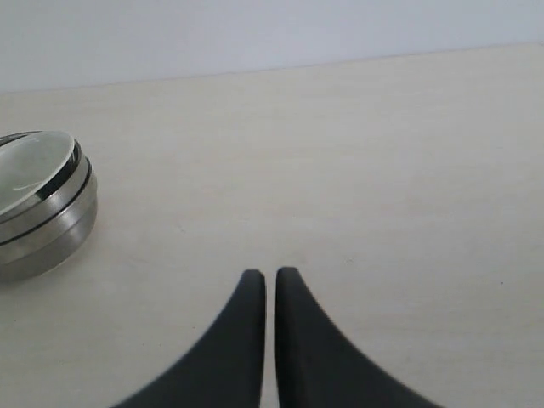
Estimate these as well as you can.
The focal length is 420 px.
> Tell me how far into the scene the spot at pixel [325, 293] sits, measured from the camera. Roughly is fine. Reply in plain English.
The spot at pixel [325, 293] is at a depth of 12 inches.
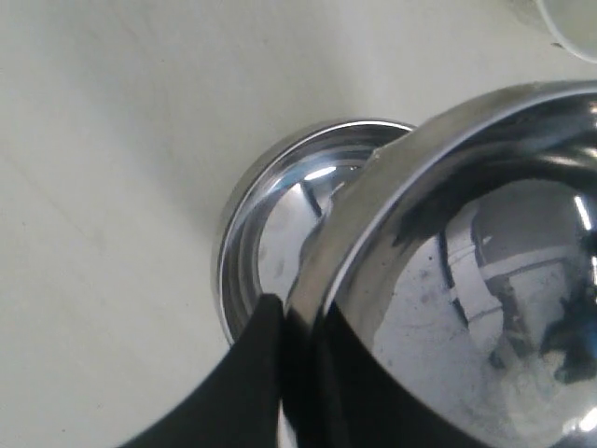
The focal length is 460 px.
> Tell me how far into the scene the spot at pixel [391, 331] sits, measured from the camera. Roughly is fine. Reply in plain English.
The spot at pixel [391, 331] is at a depth of 5 inches.
